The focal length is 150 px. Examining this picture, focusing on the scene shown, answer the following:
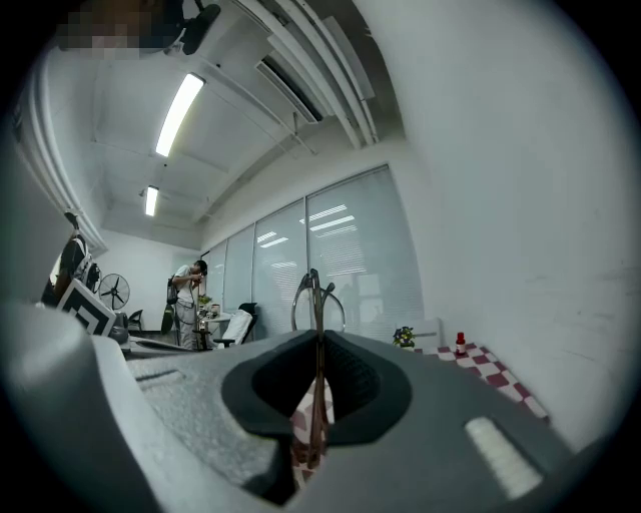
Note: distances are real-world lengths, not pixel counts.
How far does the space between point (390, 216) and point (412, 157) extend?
2.259 ft

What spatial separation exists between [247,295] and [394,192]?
7.862 ft

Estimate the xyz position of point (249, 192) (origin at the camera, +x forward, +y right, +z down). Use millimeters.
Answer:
(2749, -1446, -1287)

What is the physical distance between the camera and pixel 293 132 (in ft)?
5.225

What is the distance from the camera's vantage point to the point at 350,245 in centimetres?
146.5

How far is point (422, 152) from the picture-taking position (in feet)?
3.205

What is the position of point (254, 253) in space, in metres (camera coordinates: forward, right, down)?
(2.283, -1.060, -0.045)

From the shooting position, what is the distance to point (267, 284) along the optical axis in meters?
2.001

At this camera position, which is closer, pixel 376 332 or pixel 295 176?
pixel 376 332

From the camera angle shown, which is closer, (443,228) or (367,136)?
(443,228)

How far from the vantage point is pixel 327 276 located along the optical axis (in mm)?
1542

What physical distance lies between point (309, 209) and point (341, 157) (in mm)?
776

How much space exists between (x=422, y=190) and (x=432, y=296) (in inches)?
35.54

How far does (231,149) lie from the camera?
6.768 ft

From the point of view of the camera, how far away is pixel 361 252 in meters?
1.395

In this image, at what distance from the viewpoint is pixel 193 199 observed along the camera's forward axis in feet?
10.024

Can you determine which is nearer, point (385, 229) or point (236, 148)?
point (385, 229)

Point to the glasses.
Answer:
[318,300]
